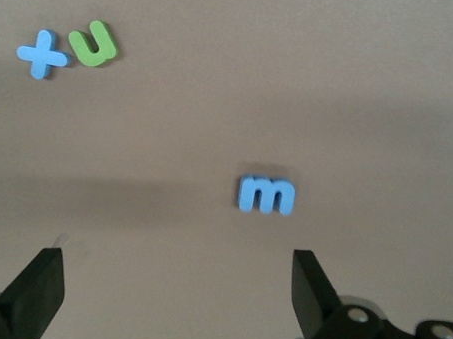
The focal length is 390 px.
1. Which gripper side, left or right, should face away from the blue cross-shaped letter for a sideways push, as the camera sees it?
right
2. If this photo were rotated a quarter turn anticlockwise, which part would the blue cross-shaped letter end up in, bottom or top?
bottom
